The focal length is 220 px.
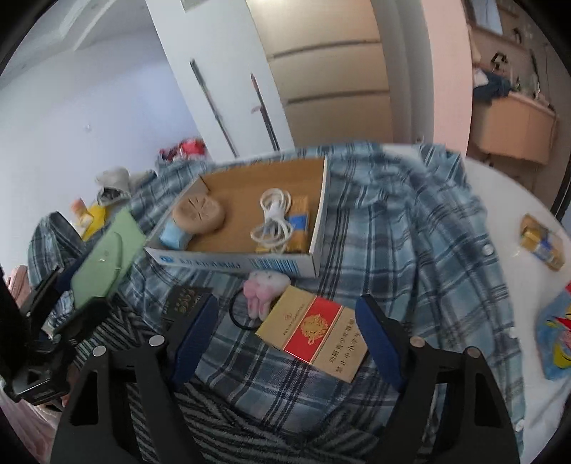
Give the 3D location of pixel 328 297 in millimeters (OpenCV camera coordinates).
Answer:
(41, 56, 201)

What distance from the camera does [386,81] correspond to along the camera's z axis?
0.700 m

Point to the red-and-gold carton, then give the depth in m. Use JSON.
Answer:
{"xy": [314, 334], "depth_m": 0.158}

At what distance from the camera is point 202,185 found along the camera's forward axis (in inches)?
15.17

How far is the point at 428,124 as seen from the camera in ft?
2.957

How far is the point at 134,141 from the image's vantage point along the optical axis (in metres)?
2.137

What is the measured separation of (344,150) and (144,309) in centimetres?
42.7

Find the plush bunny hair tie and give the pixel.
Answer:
[262, 289]

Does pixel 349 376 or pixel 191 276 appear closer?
pixel 349 376

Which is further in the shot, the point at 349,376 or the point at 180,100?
the point at 180,100

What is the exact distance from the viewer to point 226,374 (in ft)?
0.544

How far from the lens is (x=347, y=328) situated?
0.154 metres

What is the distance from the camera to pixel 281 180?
0.349 meters

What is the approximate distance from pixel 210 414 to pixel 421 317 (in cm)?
18.6

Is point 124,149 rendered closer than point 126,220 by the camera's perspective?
No

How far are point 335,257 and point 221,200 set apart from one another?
0.229 m

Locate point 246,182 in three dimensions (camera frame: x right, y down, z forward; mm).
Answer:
(-67, -96, 369)

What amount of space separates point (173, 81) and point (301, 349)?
148.09 inches

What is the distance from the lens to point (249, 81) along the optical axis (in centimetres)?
126.0
